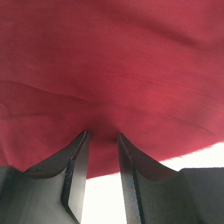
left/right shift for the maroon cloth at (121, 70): Right by 1.3 centimetres
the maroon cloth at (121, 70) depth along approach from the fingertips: 1.8 centimetres
